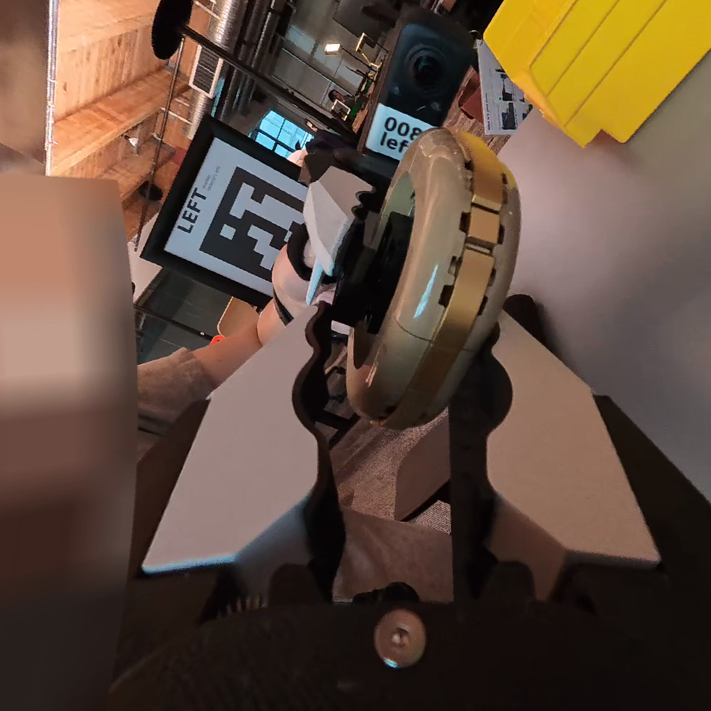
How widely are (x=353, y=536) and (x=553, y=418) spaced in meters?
0.343

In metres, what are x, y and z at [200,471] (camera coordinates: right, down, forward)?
(-0.027, 0.020, 0.081)

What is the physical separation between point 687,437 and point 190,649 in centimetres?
20.8

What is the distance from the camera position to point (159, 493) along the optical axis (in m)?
0.078

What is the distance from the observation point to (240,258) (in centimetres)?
74.6

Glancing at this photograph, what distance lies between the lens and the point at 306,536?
0.074m

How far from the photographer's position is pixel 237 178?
28.34 inches

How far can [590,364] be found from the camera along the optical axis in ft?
0.806

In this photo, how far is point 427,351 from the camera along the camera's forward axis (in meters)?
0.106

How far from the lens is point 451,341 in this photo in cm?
10.5

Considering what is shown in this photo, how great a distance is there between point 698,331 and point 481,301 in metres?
0.164

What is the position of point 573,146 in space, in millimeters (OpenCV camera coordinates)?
(202, -194, 367)

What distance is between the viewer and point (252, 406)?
94mm

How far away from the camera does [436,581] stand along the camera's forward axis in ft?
1.149

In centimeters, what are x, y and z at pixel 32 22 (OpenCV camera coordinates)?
(-166.2, -175.3, 241.1)

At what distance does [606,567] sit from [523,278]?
0.330m
